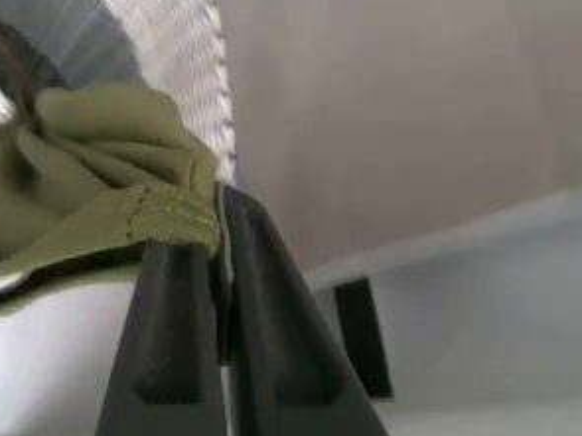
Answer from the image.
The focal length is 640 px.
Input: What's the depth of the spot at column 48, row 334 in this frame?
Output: It's 90.4 cm away.
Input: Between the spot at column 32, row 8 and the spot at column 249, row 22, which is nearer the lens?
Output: The spot at column 32, row 8, it seems.
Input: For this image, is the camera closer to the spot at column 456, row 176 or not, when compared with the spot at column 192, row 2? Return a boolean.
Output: false
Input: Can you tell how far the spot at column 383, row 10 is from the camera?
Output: Somewhere near 113.1 cm.
